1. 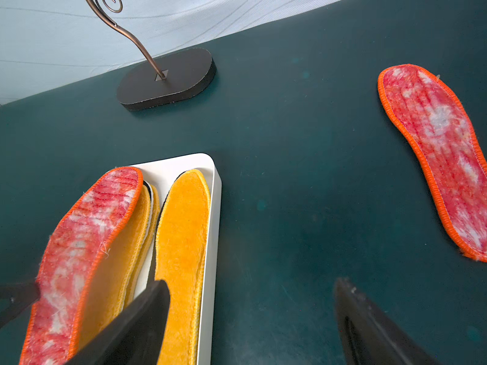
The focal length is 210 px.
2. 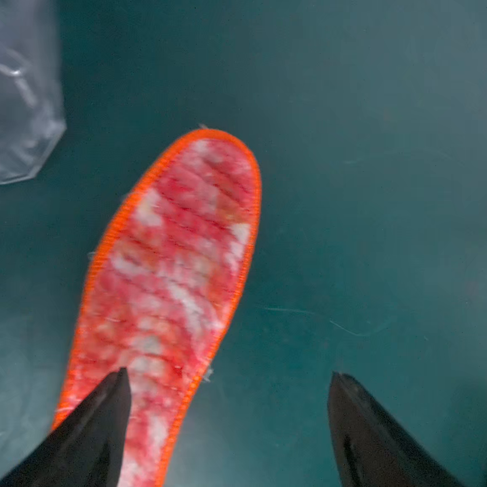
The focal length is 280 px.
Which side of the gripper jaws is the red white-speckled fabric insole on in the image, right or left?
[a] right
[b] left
b
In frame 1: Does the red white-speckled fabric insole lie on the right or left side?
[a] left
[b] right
b
